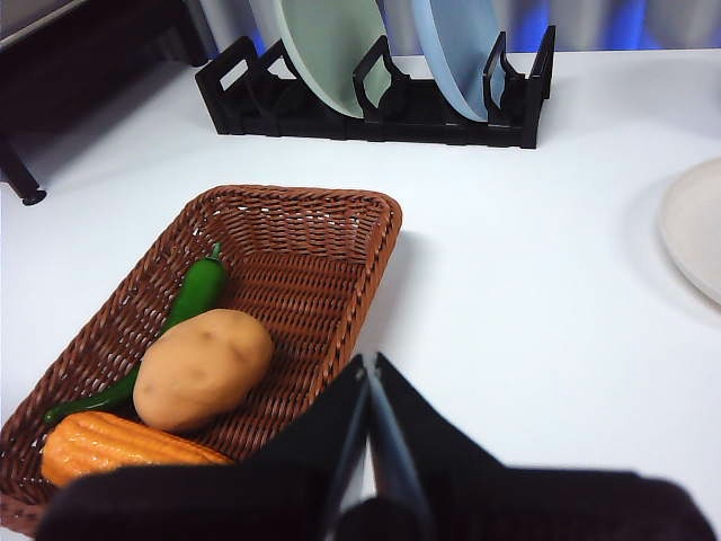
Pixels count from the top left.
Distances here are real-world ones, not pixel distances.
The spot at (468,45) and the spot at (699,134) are 26 centimetres apart.
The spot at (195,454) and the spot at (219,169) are 41 centimetres apart.
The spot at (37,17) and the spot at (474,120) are 59 centimetres apart.
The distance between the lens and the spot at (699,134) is 51 centimetres.
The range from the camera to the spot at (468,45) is 57 centimetres.
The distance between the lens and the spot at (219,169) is 62 centimetres.
